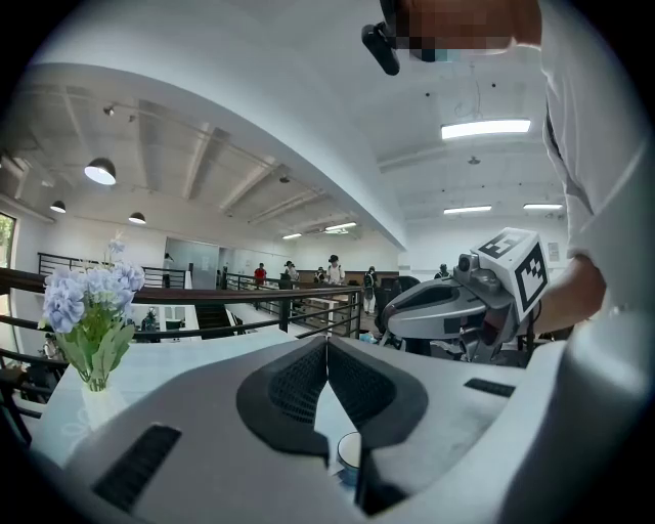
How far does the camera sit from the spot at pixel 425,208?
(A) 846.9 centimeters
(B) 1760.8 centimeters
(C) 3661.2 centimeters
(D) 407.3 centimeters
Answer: D
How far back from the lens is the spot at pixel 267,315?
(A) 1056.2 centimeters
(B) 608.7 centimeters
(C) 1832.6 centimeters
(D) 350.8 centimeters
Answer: D
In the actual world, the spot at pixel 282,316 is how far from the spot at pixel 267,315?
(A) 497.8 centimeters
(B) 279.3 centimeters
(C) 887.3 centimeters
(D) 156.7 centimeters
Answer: B
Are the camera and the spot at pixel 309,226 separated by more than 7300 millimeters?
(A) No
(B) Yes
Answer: A
